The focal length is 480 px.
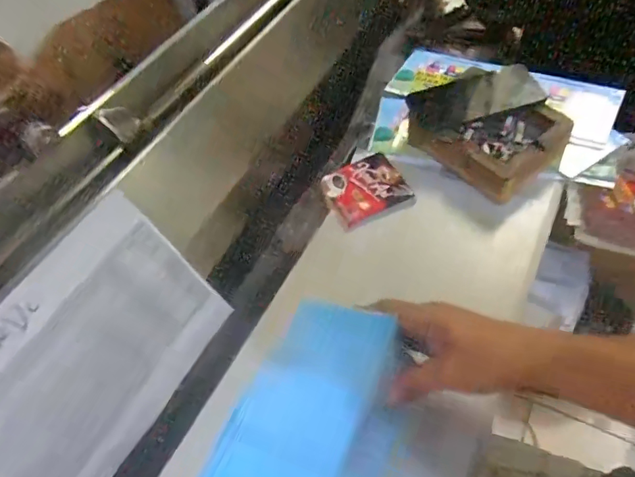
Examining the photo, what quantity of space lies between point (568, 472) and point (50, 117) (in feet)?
3.097

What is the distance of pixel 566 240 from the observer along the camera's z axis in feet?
3.184

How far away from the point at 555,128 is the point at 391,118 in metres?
0.213

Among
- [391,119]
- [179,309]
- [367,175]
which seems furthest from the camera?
[391,119]

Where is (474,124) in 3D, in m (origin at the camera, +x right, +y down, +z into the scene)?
(0.195, -0.141, 0.578)

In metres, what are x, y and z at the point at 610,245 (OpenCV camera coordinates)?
(0.609, 0.014, 0.945)

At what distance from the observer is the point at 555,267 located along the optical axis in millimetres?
993

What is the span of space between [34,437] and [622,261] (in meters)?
1.027

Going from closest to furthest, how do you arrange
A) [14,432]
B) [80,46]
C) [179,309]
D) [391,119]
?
[14,432] < [179,309] < [391,119] < [80,46]

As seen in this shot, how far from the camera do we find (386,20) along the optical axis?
973mm

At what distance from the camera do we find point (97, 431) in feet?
1.568

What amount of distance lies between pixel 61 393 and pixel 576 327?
3.122 ft

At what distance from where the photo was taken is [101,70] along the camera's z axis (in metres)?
0.895

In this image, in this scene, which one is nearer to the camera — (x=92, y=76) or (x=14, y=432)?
(x=14, y=432)

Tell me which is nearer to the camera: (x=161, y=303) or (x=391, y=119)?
(x=161, y=303)

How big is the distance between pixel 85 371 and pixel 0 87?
615 millimetres

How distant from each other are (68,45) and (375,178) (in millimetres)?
618

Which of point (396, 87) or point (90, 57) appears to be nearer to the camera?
point (396, 87)

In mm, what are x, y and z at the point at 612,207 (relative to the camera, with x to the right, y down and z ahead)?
(592, -62, 915)

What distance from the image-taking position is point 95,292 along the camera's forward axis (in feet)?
1.535

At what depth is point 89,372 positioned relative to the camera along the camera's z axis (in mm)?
474

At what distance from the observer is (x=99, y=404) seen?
48.1 cm

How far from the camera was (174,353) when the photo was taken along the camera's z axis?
0.535 meters
